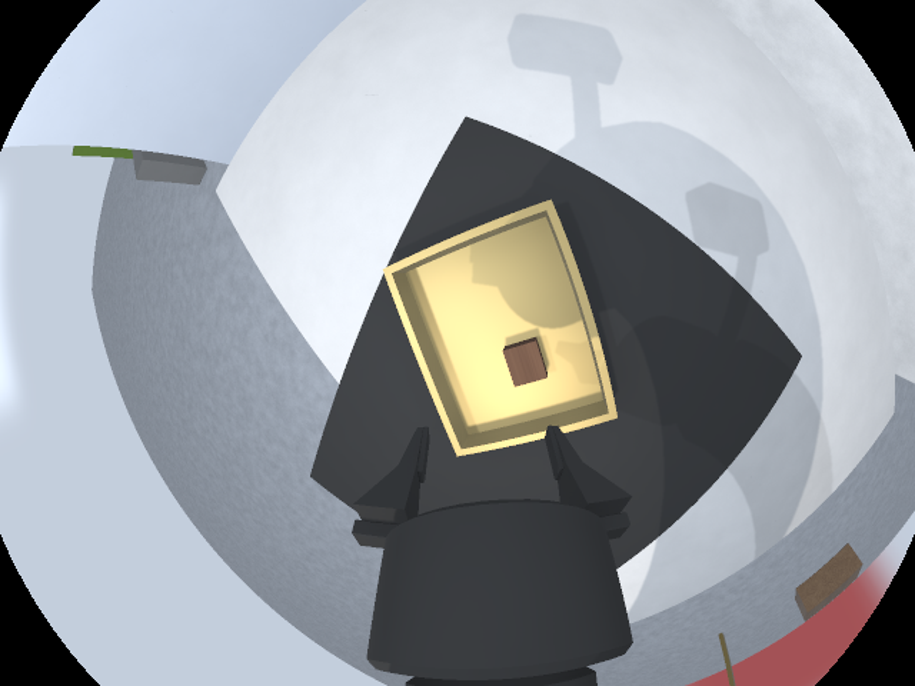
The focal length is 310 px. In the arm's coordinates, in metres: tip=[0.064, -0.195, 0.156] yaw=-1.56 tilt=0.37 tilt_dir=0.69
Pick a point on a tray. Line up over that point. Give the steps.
Tray: pixel (495, 315)
Spot straight below the gripper: (511, 365)
Offset right in the picture ≈ -0.016 m
Offset up in the picture ≈ 0.034 m
Picture right, in the arm's axes = (cos(yaw), sin(yaw)) = (cos(-1.56), sin(-1.56)) = (0.011, -1.000)
Picture up, in the arm's axes = (-sin(yaw), cos(yaw)) = (1.000, 0.011)
Move = offset right × picture right + offset up × picture up = -0.016 × (0.011, -1.000) + 0.034 × (1.000, 0.011) = (0.034, 0.016) m
Goal = tip + move = (0.064, -0.195) + (0.034, 0.016) = (0.098, -0.179) m
Length of the move = √(0.034² + 0.016²) = 0.038 m
Lined up already (within 0.02 m)? 0.038 ≥ 0.02, so no
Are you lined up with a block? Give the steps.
Block: pixel (525, 362)
Spot straight below the gripper: (511, 365)
Offset right in the picture ≈ 0.010 m
Offset up in the picture ≈ 0.003 m
Picture right, in the arm's axes = (cos(yaw), sin(yaw)) = (cos(-1.56), sin(-1.56)) = (0.011, -1.000)
Picture up, in the arm's axes = (-sin(yaw), cos(yaw)) = (1.000, 0.011)
Move = offset right × picture right + offset up × picture up = 0.010 × (0.011, -1.000) + 0.003 × (1.000, 0.011) = (0.003, -0.010) m
Goal = tip + move = (0.064, -0.195) + (0.003, -0.010) = (0.067, -0.205) m
Length of the move = √(0.003² + (-0.010)²) = 0.010 m
Lined up (within 0.02 m)? 0.010 < 0.02, so yes
